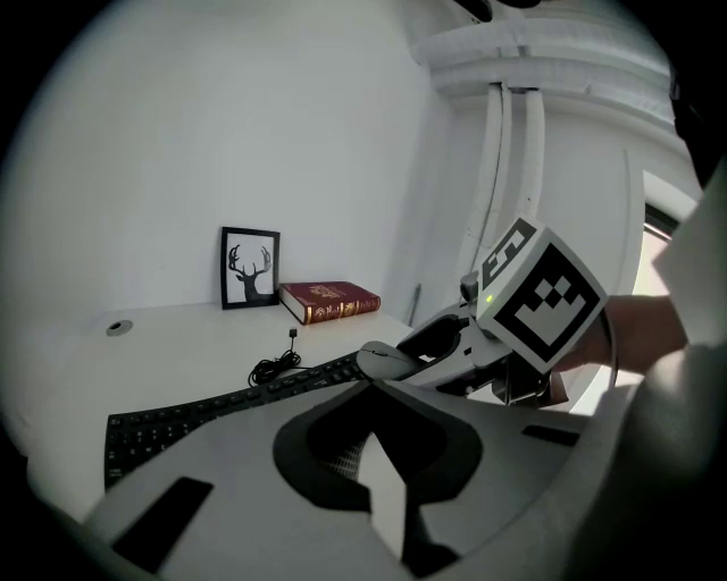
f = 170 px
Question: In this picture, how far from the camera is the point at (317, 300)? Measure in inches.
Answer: 16.4 in.

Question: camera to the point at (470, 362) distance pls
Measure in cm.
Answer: 10.0 cm.

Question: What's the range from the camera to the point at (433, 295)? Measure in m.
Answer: 0.986 m.

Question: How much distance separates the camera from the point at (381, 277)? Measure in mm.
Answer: 797 mm.

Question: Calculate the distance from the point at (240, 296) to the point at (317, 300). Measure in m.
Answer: 0.200 m.

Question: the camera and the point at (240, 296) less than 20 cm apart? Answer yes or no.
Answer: No.

